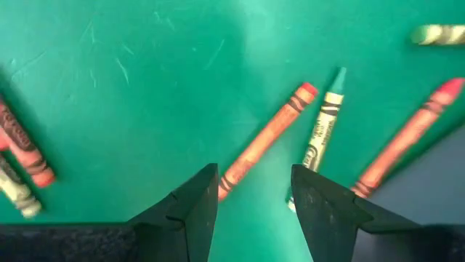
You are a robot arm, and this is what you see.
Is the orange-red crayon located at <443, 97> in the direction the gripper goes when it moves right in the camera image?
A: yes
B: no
A
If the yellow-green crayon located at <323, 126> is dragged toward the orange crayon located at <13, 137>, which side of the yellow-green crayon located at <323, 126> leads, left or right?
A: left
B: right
A
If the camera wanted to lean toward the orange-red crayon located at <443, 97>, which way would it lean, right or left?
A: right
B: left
A
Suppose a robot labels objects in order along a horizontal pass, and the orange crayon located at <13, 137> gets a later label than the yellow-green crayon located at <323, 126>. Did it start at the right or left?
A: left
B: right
B
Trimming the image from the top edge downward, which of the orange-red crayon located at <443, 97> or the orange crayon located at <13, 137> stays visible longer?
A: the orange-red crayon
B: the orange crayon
B
